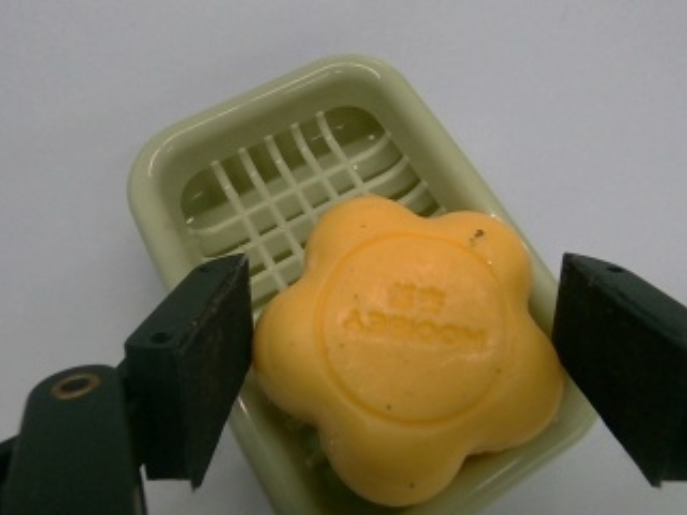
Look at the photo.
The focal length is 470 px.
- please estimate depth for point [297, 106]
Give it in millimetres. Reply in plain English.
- 139 mm, roughly.
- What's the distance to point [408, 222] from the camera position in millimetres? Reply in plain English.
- About 86 mm from the camera.
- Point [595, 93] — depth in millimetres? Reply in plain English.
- That's 174 mm.
